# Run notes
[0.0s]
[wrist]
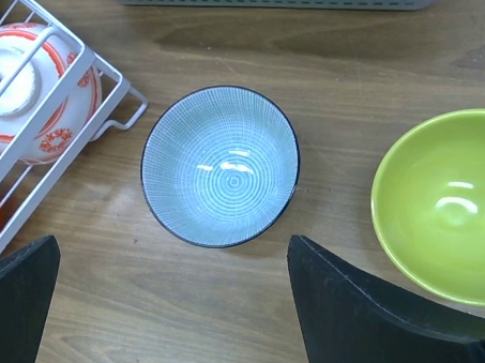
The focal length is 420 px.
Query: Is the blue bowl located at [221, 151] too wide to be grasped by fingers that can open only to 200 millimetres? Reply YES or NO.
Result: NO
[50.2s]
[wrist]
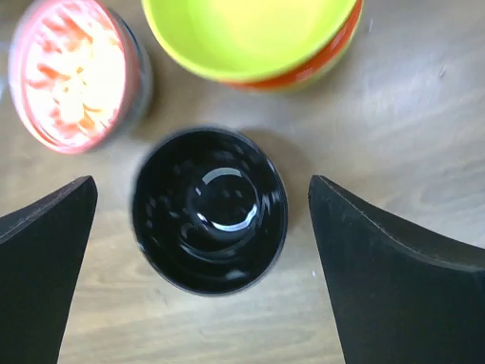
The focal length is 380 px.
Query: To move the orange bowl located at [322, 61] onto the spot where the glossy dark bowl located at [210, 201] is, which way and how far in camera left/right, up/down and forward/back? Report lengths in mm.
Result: 61 millimetres to the left; 90 millimetres down; 93 millimetres forward
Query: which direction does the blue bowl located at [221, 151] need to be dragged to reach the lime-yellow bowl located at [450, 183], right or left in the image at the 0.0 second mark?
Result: right
